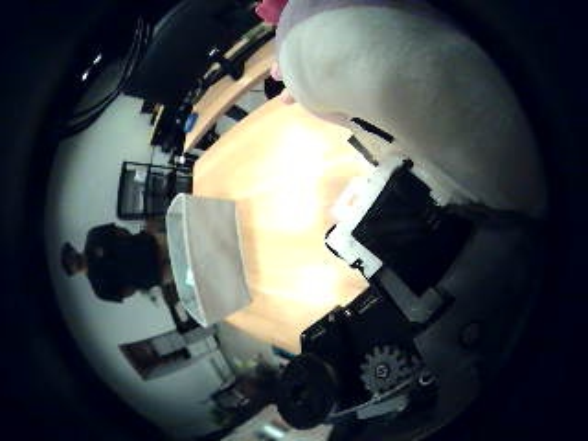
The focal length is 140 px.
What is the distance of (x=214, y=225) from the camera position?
0.33 m

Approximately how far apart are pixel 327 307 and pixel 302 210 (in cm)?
21.8

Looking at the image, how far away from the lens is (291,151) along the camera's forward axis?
12.00 inches

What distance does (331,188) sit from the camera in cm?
25.8

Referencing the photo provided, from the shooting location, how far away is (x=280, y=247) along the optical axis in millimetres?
320

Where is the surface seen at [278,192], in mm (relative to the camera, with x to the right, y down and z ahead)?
(-34, -59, 323)

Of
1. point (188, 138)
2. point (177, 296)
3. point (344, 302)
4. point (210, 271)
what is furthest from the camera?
point (177, 296)

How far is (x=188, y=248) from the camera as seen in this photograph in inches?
10.09

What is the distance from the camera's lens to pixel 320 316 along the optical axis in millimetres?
265

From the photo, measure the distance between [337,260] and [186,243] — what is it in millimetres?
323

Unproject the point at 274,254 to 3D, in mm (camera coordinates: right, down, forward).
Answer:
(-44, 92, 329)

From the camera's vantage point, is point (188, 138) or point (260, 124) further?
point (188, 138)

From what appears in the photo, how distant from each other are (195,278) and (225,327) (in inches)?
104.60

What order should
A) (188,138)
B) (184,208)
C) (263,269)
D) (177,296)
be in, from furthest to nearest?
(177,296), (188,138), (263,269), (184,208)

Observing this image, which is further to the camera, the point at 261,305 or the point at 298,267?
the point at 261,305

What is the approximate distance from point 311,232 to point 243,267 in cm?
23.8

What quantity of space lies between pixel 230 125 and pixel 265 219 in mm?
2254

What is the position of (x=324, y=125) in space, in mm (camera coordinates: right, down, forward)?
(69, -198, 262)

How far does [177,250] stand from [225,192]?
27.6cm

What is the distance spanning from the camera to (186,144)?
555 millimetres

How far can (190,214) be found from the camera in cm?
27.6

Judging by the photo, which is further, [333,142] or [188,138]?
[188,138]

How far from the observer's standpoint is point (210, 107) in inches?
17.02
